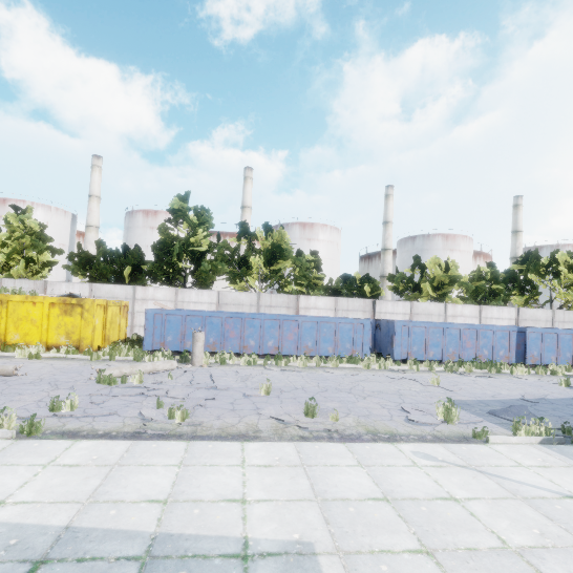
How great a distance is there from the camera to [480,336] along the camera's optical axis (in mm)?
18975

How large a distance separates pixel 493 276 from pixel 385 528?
1350 inches

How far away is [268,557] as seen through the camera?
3.37 metres

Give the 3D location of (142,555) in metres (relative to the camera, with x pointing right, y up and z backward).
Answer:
(-1.47, -2.74, -3.27)

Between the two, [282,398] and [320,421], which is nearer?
[320,421]

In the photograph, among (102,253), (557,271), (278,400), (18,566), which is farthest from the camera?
(557,271)

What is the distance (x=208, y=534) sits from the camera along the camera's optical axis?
365cm

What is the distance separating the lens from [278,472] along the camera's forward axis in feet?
17.0

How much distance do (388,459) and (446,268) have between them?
2623 centimetres

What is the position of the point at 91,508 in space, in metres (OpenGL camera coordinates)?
(-2.41, -2.74, -3.97)

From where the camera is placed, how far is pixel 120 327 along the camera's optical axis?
63.9 ft

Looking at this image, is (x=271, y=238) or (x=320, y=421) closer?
(x=320, y=421)

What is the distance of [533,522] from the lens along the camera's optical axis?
171 inches

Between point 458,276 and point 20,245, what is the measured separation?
34207 mm

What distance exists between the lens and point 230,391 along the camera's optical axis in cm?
1006

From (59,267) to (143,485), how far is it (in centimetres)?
6089

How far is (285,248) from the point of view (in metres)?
27.7

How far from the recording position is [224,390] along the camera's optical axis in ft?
33.3

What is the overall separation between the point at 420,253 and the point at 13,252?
5710 centimetres

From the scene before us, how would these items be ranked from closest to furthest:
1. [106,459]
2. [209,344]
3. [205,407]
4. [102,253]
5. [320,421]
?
[106,459], [320,421], [205,407], [209,344], [102,253]

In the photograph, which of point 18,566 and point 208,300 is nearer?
point 18,566

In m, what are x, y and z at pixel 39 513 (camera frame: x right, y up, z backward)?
(-2.94, -2.71, -3.80)

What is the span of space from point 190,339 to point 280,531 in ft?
45.4
